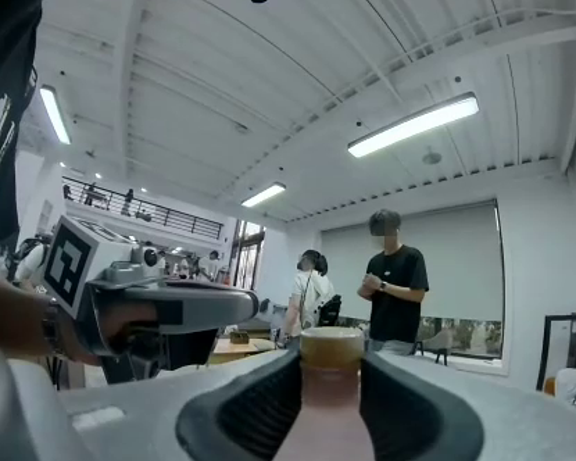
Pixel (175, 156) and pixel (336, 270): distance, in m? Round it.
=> Approx. 3.87 m.
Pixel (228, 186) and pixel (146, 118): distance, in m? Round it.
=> Approx. 2.06 m.
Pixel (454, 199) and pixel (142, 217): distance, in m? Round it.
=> Approx. 7.11 m.
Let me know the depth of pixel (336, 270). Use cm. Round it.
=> Approx. 451 cm.
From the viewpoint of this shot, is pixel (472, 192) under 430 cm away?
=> Yes.
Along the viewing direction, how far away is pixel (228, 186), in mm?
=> Approx. 4355 mm.
